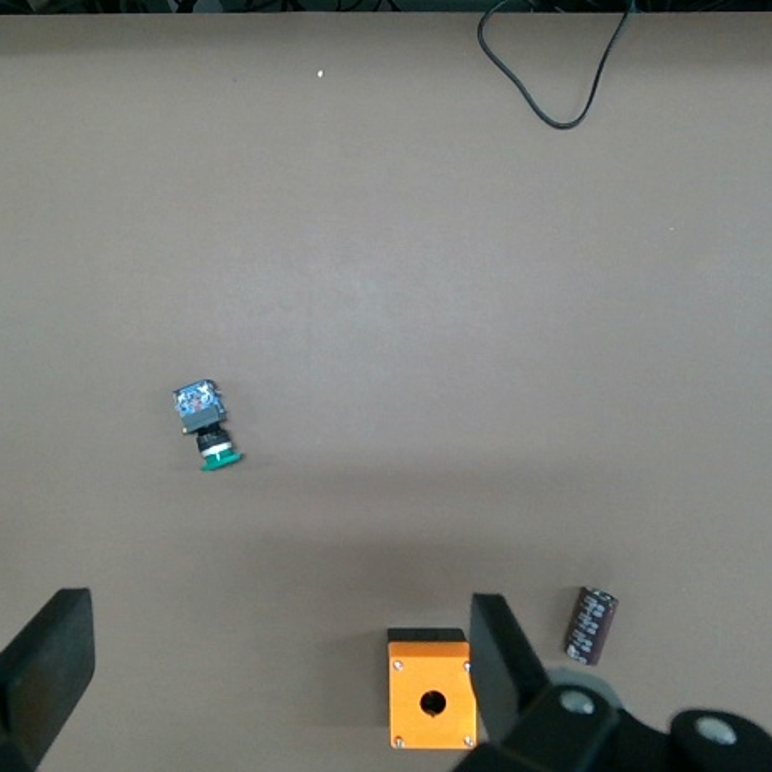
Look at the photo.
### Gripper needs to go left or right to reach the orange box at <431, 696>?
Right.

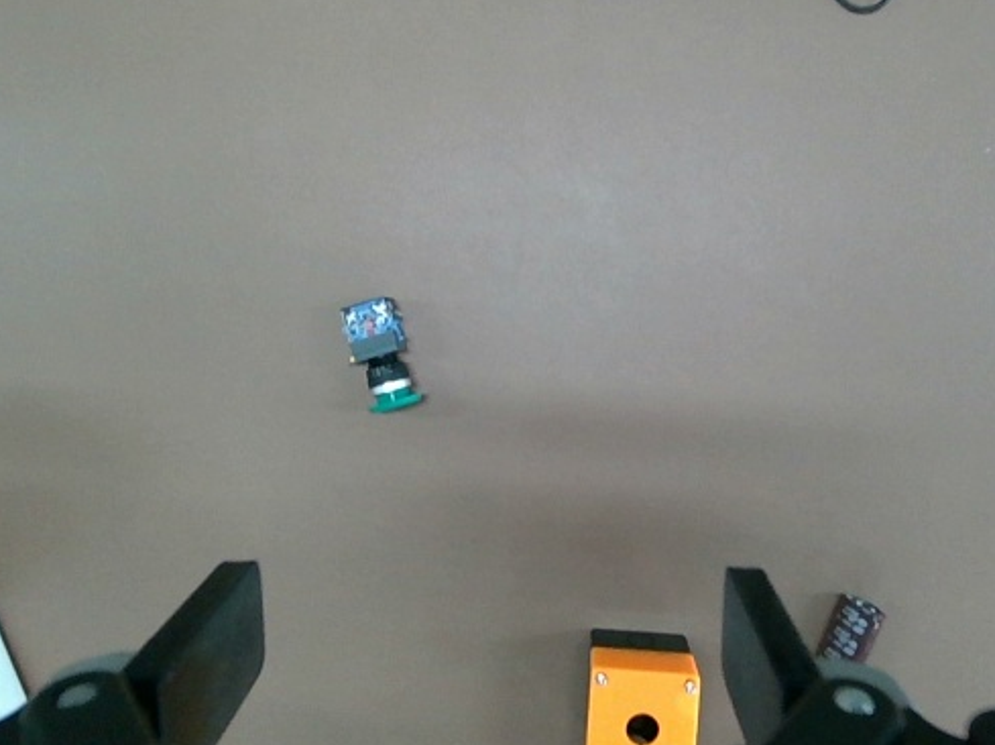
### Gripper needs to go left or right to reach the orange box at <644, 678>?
Right.

